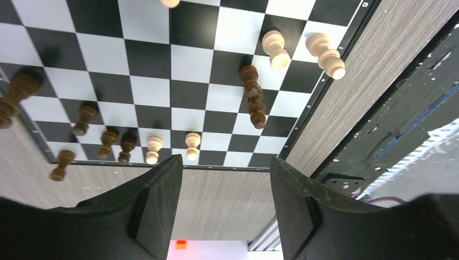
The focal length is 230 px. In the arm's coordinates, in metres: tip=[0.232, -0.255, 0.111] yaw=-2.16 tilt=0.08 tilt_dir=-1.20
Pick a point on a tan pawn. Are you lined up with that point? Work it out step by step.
Tan pawn: pixel (330, 62)
Spot straight below the gripper: (221, 86)
Gap right in the image ≈ 0.072 m
Gap up in the image ≈ 0.041 m
Image right, in the arm's axes = (cos(yaw), sin(yaw)) = (cos(-2.16), sin(-2.16)) = (-0.556, -0.831)
Image up, in the arm's axes = (-sin(yaw), cos(yaw)) = (0.831, -0.556)
Move = gap right * image right + gap up * image up = 0.072 * (-0.556, -0.831) + 0.041 * (0.831, -0.556) = (-0.006, -0.083) m
New position = tip + move = (0.232, -0.255) + (-0.006, -0.083) = (0.226, -0.338) m
Distance to move = sqrt((-0.006)^2 + (-0.083)^2) = 0.083 m
Lined up (within 0.02 m)? 0.083 >= 0.02, so no
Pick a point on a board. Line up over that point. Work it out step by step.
Board: pixel (136, 58)
Spot straight below the gripper: (221, 86)
Gap right in the image ≈ -0.065 m
Gap up in the image ≈ 0.030 m
Image right, in the arm's axes = (cos(yaw), sin(yaw)) = (cos(-2.16), sin(-2.16)) = (-0.556, -0.831)
Image up, in the arm's axes = (-sin(yaw), cos(yaw)) = (0.831, -0.556)
Move = gap right * image right + gap up * image up = -0.065 * (-0.556, -0.831) + 0.030 * (0.831, -0.556) = (0.061, 0.037) m
New position = tip + move = (0.232, -0.255) + (0.061, 0.037) = (0.293, -0.218) m
Distance to move = sqrt(0.061^2 + 0.037^2) = 0.071 m
Lined up already (within 0.02 m)? 0.071 >= 0.02, so no
